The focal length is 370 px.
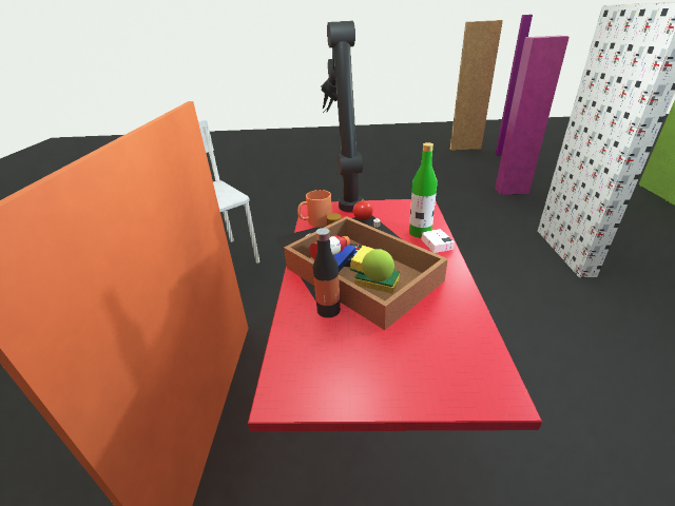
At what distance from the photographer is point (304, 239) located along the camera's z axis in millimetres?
1093

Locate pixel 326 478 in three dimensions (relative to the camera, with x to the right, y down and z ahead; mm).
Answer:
(-38, 780, 1266)

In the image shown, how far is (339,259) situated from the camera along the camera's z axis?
41.76 inches

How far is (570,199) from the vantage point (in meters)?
2.197

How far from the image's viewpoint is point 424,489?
4.006 ft

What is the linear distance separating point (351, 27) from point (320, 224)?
63.7 cm

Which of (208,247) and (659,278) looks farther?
(659,278)

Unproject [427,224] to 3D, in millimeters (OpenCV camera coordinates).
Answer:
(294, -94, 1190)

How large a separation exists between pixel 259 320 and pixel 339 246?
1072mm

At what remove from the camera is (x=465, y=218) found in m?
2.802

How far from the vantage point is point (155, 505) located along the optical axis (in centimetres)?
99.4

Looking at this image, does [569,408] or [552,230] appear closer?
[569,408]

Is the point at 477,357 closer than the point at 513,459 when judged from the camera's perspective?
Yes

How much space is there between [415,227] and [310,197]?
39.2 centimetres

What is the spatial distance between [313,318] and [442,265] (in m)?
0.365

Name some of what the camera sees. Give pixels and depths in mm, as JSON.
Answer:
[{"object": "box", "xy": [438, 240], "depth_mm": 1143}, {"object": "bottle", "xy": [326, 277], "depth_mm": 845}, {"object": "mug", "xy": [316, 208], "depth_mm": 1271}]

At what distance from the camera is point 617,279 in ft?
6.893

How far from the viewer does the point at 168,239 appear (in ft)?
3.606
